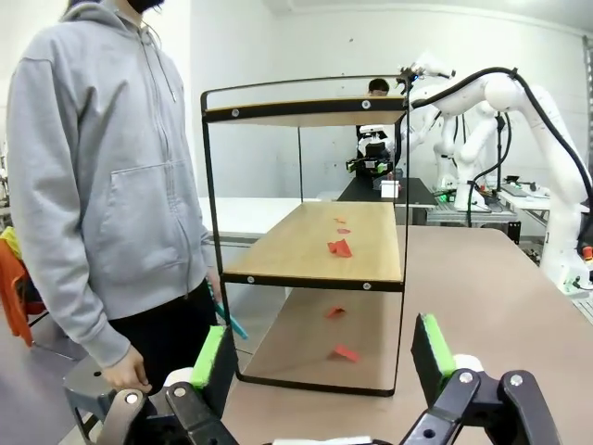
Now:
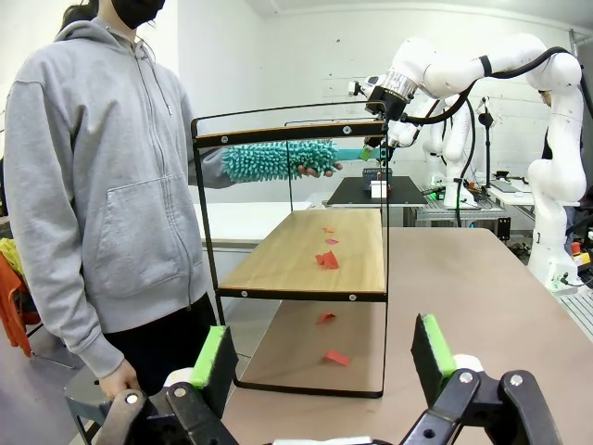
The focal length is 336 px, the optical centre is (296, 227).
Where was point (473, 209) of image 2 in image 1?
[483, 212]
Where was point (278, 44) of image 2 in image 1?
[291, 41]
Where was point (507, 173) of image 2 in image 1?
[517, 178]
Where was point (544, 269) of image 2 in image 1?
[556, 272]
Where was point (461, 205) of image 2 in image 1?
[472, 207]
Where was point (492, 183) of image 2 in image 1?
[503, 186]
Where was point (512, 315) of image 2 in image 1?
[527, 315]
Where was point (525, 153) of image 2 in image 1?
[535, 159]
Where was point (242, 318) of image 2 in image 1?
[247, 315]
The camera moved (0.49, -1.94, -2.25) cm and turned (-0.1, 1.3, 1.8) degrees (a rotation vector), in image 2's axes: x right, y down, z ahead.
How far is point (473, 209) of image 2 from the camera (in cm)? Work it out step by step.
Match in image 1: (483, 212)
Lens distortion: too large to triangulate
Depth by eye ≈ 183.0 cm
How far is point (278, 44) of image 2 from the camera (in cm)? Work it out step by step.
Match in image 1: (291, 41)
Lens distortion: too large to triangulate
Depth by eye ≈ 327.2 cm
